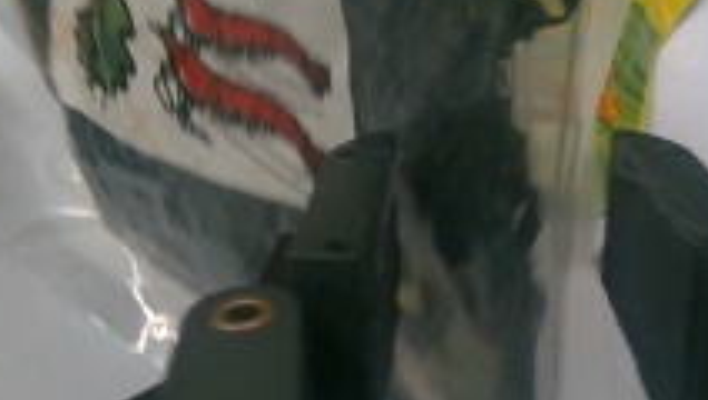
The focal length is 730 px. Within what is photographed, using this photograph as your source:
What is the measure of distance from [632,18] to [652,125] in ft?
0.145

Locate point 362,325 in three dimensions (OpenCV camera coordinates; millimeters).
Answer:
(1, 13, 75)

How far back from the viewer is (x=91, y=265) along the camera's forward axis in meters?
0.247

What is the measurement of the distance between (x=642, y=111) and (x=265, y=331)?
0.671ft

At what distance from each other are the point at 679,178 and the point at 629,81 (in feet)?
0.569

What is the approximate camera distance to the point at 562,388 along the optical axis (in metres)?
0.179

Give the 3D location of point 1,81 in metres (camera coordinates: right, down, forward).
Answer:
(-0.157, -0.054, 0.344)

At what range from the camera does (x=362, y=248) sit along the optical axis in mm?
76

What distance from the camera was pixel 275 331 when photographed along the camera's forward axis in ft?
0.224

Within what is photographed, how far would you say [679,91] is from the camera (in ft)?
0.816

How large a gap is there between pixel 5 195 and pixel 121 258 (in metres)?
0.068

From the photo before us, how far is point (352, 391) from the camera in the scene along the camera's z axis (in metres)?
0.077

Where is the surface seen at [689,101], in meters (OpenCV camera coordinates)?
(0.119, -0.035, 0.244)

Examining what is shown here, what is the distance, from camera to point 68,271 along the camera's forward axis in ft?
0.809

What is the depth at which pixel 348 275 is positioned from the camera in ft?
0.243

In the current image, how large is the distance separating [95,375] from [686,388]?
17.8cm

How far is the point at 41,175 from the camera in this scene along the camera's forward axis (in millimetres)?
287

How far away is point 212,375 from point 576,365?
0.460 ft
